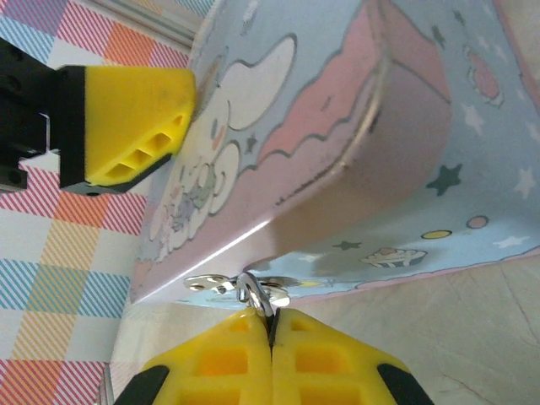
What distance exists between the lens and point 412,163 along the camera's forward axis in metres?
0.051

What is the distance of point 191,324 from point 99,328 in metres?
0.482

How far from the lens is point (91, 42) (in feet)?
2.257

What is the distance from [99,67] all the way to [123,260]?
0.615 meters

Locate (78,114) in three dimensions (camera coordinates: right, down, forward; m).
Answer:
(-0.087, -0.041, 0.152)

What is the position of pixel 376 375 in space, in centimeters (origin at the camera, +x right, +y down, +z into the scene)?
(2.0, 3.1, 6.0)

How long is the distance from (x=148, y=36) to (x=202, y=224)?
0.795 metres

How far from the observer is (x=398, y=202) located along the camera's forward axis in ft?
0.187

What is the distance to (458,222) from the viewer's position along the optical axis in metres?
0.067

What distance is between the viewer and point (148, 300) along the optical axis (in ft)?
0.459

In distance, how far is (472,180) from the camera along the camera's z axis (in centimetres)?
5.6

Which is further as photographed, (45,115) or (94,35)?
(94,35)

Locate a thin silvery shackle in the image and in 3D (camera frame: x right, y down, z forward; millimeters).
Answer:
[254, 291], at (-3, 24, 91)

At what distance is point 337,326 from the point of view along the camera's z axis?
0.142 metres

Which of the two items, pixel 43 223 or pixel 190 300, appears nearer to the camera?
pixel 190 300

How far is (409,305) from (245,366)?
0.228ft

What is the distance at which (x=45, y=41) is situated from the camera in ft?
2.127

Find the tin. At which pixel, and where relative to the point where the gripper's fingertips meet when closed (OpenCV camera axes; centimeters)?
[337,126], offset (0.9, -4.7, -4.3)
